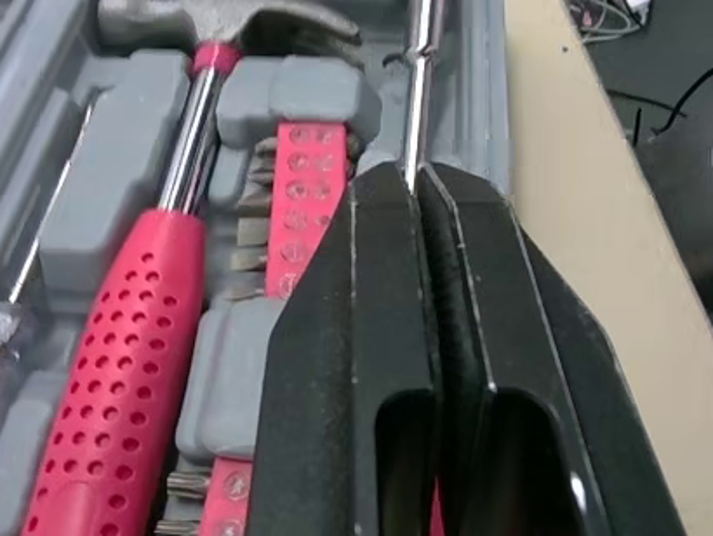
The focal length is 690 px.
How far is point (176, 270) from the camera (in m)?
0.142
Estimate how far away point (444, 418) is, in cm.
6.3
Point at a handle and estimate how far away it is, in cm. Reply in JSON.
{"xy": [119, 409], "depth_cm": 12.3}
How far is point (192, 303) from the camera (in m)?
0.142
